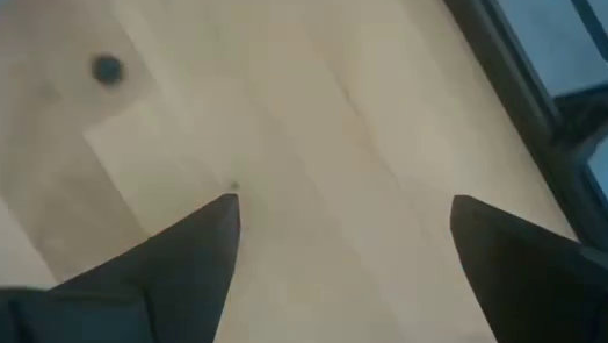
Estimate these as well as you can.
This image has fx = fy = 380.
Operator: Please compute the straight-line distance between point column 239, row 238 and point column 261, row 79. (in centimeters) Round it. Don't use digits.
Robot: Nine centimetres
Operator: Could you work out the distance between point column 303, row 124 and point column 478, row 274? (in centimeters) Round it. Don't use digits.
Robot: Fifteen centimetres
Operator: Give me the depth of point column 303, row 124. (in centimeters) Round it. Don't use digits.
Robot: Twenty-two centimetres
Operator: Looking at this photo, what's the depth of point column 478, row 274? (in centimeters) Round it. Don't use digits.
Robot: Ten centimetres
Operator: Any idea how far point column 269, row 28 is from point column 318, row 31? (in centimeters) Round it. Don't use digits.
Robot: Three centimetres
